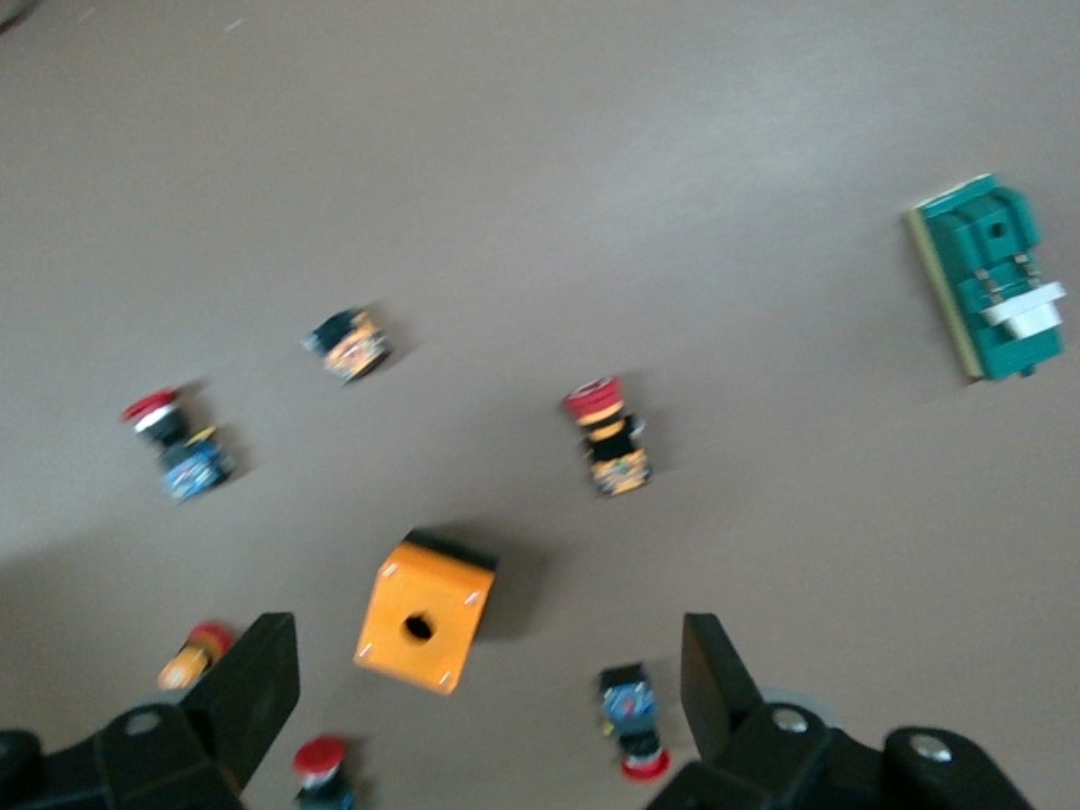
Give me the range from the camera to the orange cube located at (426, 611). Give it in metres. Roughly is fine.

0.43 metres

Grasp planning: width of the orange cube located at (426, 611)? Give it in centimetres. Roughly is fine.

7 centimetres

